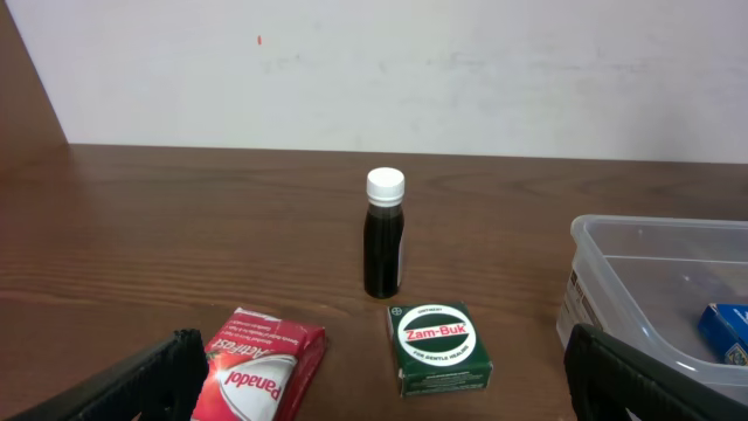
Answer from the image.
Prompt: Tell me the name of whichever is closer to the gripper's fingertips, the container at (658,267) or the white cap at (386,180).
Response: the white cap

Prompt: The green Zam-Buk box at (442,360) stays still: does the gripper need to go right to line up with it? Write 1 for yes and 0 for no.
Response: 1

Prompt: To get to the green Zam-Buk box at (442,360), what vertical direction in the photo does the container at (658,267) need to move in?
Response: down

